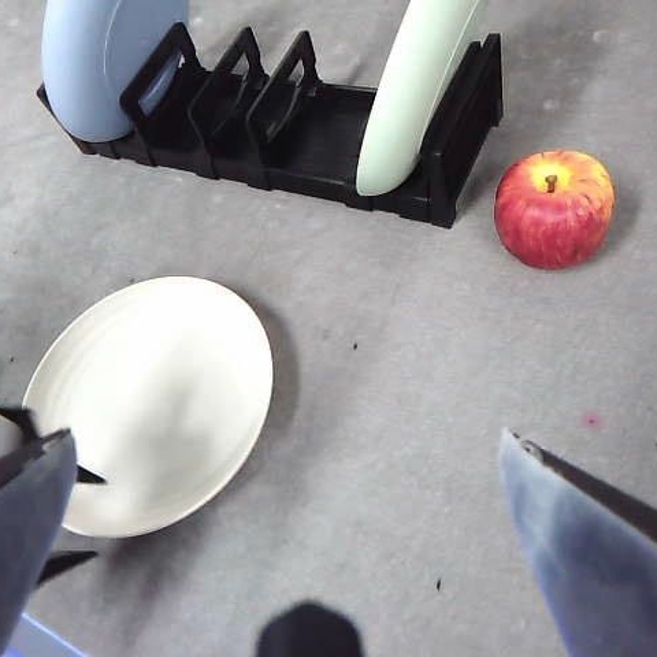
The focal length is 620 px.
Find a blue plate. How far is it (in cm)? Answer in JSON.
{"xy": [107, 62], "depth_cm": 48.9}
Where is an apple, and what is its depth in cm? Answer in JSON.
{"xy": [555, 208], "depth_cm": 37.5}
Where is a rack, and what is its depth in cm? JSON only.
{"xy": [305, 137], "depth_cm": 54.3}
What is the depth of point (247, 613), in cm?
37.5
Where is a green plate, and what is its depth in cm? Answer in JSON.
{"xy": [415, 89], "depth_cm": 34.5}
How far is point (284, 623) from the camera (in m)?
0.339
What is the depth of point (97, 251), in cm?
56.6
